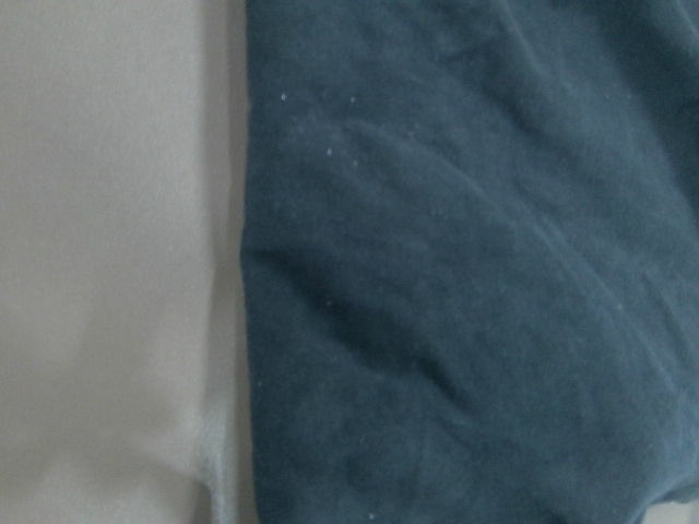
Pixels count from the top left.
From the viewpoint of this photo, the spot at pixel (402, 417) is 14.3 cm away.
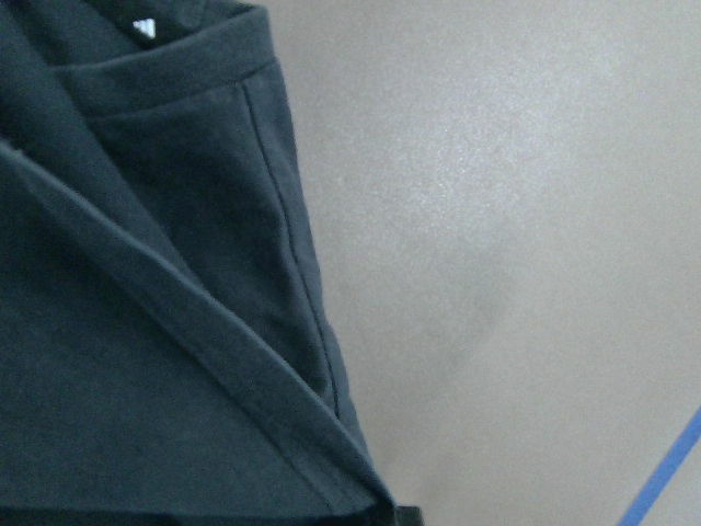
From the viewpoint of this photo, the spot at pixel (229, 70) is 14.9 cm away.
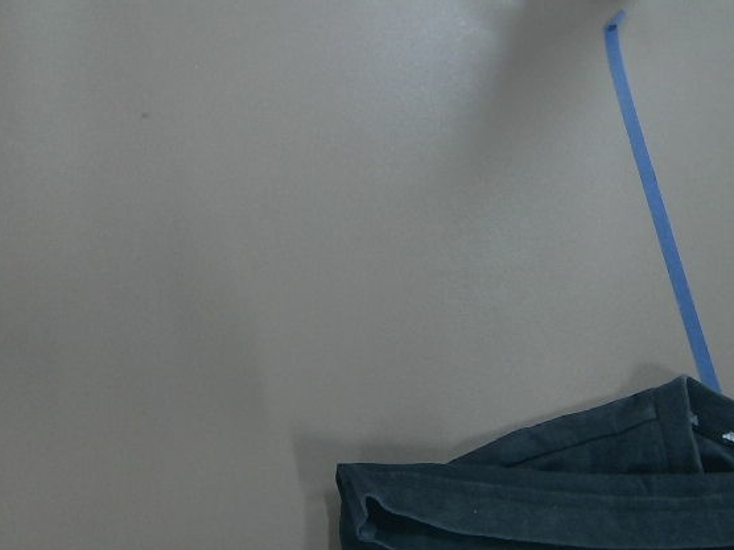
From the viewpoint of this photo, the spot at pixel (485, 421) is 29.4 cm away.
